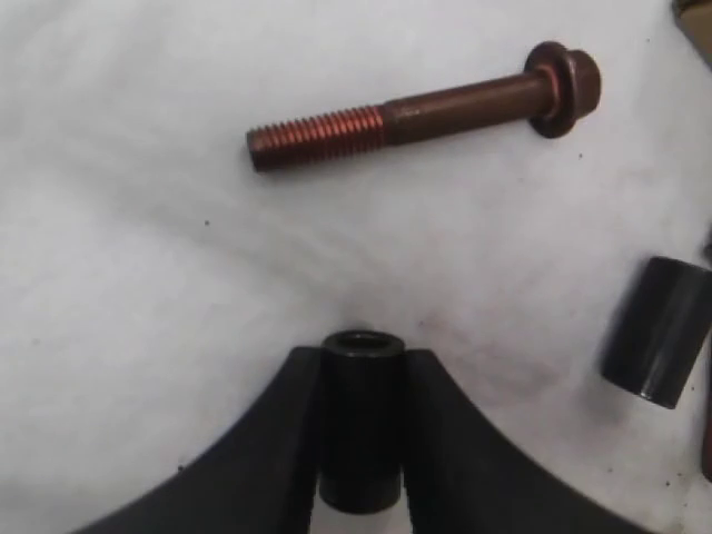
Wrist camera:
Distance, the loose copper bolt seen at (428, 106) to the upright black sleeve seen at (362, 435)? A rough figure will do. Spell it out.
Answer:
Seven centimetres.
how about the upright black sleeve seen at (362, 435), is it farther than 19 centimetres from the camera
Yes or no?
Answer:
No.
distance from camera to the loose copper bolt seen at (428, 106)? A rough figure will do. Spell it out.
Answer:
Eleven centimetres.
Can you see whether the spot at pixel (228, 416) or the spot at pixel (26, 42) is farther from the camera?
Answer:
The spot at pixel (228, 416).
